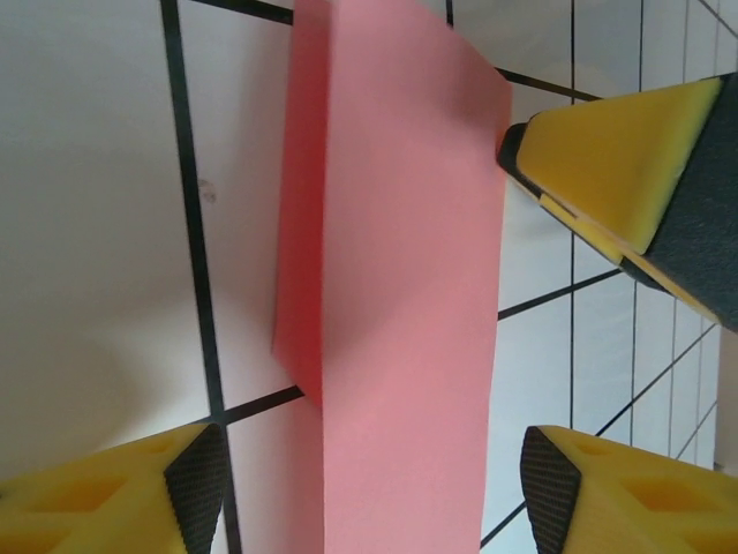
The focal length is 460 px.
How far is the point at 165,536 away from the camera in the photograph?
2.74 inches

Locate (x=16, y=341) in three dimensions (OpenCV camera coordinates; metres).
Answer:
(-0.066, 0.011, 0.085)

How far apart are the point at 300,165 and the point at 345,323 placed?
4.6 cm

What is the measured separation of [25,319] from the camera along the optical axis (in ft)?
0.280

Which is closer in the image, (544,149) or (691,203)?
(691,203)

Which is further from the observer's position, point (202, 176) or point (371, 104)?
point (371, 104)

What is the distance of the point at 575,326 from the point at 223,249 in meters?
0.209

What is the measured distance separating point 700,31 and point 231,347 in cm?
46.4

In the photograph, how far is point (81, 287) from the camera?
0.299 feet

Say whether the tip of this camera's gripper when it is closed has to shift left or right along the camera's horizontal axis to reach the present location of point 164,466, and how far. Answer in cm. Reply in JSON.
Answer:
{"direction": "left", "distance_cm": 3.4}

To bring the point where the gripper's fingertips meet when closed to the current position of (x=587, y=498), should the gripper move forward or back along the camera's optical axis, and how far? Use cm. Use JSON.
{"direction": "back", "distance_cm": 2.6}

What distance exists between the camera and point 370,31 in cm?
13.2

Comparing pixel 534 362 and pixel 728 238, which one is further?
pixel 534 362

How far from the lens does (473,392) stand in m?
0.185

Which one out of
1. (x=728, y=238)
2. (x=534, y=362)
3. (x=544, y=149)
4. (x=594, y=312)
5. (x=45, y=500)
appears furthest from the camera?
(x=594, y=312)

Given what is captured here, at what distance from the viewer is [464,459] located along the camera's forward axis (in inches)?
7.29

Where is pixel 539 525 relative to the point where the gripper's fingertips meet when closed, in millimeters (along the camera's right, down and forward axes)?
(31, 13, -7)

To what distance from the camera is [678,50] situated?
0.341m

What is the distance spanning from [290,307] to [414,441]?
7.3 centimetres

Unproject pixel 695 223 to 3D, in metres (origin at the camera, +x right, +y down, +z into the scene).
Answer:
(0.067, -0.011, 0.091)

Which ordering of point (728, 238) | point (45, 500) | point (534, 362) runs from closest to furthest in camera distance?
point (45, 500)
point (728, 238)
point (534, 362)

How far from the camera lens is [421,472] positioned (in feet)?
0.543

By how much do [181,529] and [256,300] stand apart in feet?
0.183

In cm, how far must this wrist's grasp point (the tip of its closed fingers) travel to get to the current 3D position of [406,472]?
7.5

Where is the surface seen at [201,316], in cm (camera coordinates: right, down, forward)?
(-3.9, 0.9, 10.8)

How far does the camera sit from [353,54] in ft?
0.420

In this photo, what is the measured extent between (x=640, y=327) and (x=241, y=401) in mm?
311
